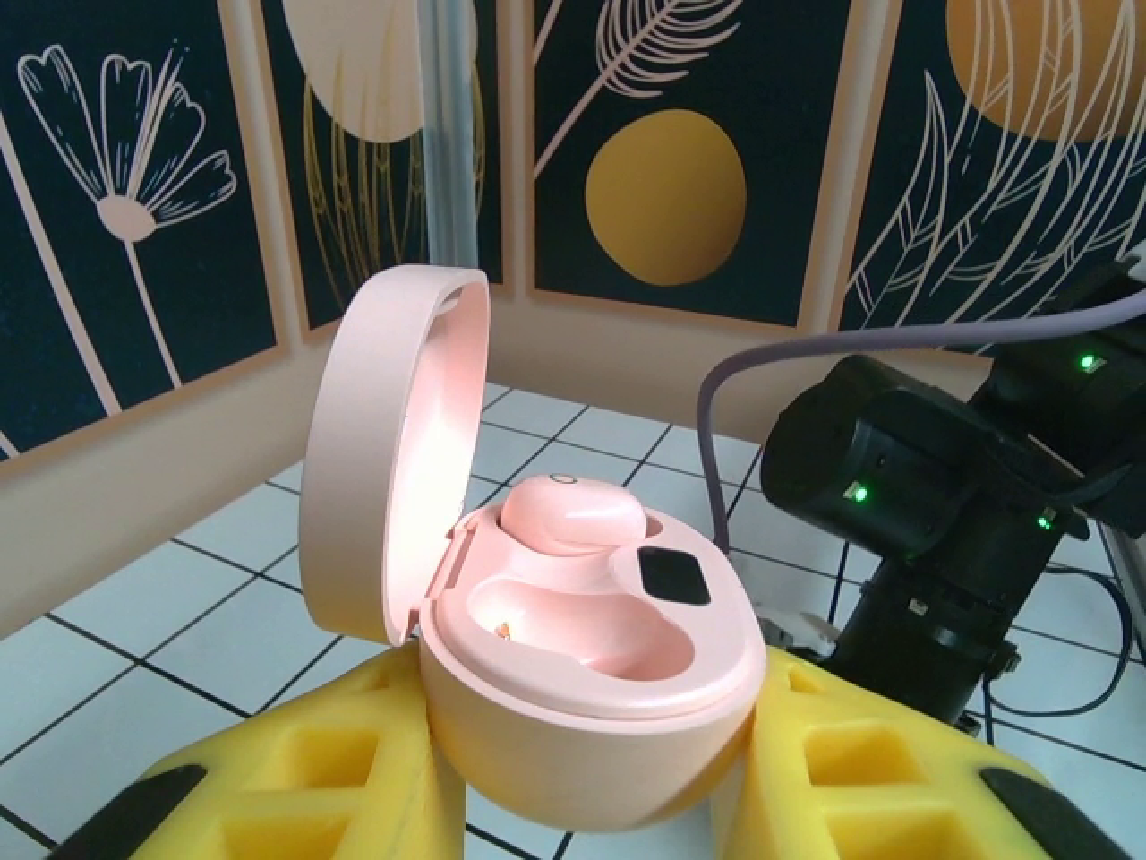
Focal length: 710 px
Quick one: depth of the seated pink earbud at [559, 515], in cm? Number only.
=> 9.7
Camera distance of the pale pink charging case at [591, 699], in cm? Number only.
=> 6.7
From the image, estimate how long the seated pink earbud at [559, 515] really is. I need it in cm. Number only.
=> 2.1
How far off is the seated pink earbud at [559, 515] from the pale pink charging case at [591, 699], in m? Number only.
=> 0.034
